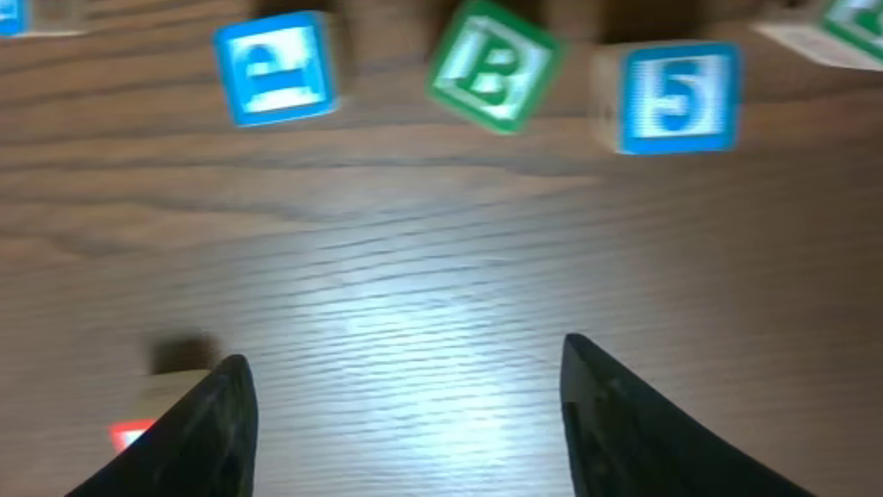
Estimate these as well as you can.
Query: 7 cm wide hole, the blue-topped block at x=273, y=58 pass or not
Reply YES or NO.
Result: YES.
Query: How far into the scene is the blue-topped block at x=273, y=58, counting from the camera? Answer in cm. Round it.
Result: 16
